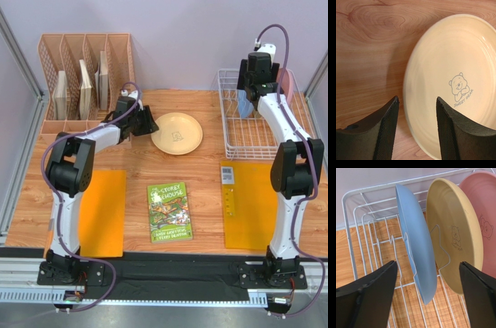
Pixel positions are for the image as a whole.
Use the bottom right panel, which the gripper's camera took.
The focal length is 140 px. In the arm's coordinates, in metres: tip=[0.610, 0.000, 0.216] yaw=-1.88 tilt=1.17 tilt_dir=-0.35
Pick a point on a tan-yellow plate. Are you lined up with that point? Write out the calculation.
Tan-yellow plate: at (454, 235)
Going straight down, the gripper lands at: (426, 265)
Offset right in the picture ≈ 0.053 m
Offset up in the picture ≈ 0.064 m
Picture right, in the arm's axes = (cos(yaw), sin(yaw)) = (cos(-1.88), sin(-1.88)) = (-0.304, -0.953)
Picture up, in the arm's axes = (-sin(yaw), cos(yaw)) = (0.953, -0.304)
Move = offset right * picture right + offset up * picture up = 0.053 * (-0.304, -0.953) + 0.064 * (0.953, -0.304) = (0.045, -0.070) m
Goal = tip + move = (0.610, 0.000) + (0.045, -0.070) = (0.655, -0.070) m
Distance to move = sqrt(0.045^2 + (-0.070)^2) = 0.083 m
Lined up (within 0.02 m)? 0.083 >= 0.02, so no
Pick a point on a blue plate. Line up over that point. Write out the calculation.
Blue plate: at (419, 251)
Going straight down, the gripper lands at: (426, 265)
Offset right in the picture ≈ -0.008 m
Offset up in the picture ≈ 0.015 m
Picture right, in the arm's axes = (cos(yaw), sin(yaw)) = (cos(-1.88), sin(-1.88)) = (-0.304, -0.953)
Picture up, in the arm's axes = (-sin(yaw), cos(yaw)) = (0.953, -0.304)
Move = offset right * picture right + offset up * picture up = -0.008 * (-0.304, -0.953) + 0.015 * (0.953, -0.304) = (0.017, 0.003) m
Goal = tip + move = (0.610, 0.000) + (0.017, 0.003) = (0.627, 0.003) m
Distance to move = sqrt(0.017^2 + 0.003^2) = 0.017 m
Lined up before the move (within 0.02 m)? 0.017 < 0.02, so yes
